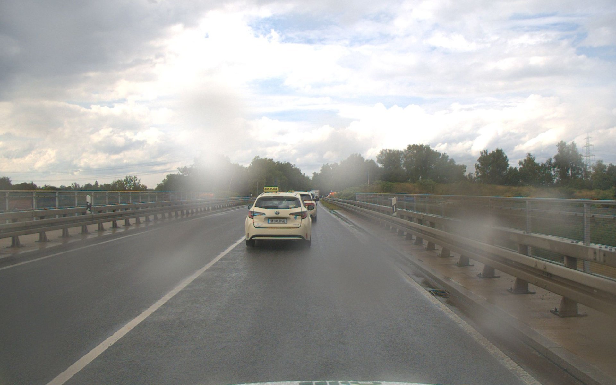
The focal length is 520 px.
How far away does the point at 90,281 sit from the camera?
8579mm

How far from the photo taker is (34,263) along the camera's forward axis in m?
10.6

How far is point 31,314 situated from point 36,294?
1304 millimetres

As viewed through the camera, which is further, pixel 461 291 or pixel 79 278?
pixel 79 278

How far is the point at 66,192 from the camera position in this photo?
22.3 meters

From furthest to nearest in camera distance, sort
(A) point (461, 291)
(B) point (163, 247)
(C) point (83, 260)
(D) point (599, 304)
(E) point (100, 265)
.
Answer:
(B) point (163, 247) > (C) point (83, 260) > (E) point (100, 265) > (A) point (461, 291) > (D) point (599, 304)

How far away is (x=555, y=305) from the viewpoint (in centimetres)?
651

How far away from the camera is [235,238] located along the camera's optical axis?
16.3 m

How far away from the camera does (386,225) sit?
20.8m

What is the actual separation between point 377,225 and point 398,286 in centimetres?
1336

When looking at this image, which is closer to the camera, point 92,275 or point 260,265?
point 92,275

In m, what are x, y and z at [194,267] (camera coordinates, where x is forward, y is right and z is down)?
(10.38, -2.38, 1.49)

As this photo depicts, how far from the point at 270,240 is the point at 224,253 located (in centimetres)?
119

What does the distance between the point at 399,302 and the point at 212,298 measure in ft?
8.57

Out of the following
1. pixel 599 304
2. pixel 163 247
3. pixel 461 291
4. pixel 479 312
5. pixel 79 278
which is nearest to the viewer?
pixel 599 304

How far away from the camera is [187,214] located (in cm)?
3112

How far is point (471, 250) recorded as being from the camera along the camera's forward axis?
8811mm

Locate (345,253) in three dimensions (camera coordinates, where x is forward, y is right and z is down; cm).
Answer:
(1252, 78, 149)

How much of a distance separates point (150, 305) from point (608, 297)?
5.39 meters

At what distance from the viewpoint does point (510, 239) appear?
305 inches

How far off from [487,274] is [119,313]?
228 inches

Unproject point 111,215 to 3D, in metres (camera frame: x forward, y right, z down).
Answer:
(18.12, -7.06, 0.87)

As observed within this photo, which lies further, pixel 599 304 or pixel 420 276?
pixel 420 276
